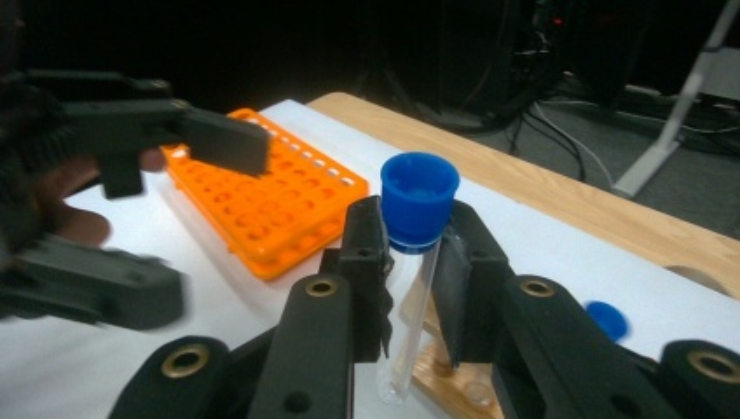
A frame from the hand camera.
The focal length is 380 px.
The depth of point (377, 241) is 7.1 cm.
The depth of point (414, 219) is 6.9 cm.
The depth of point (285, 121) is 55.2 cm.
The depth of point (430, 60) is 147.1 cm.
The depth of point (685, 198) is 125.7 cm.
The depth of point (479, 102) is 157.7 cm.
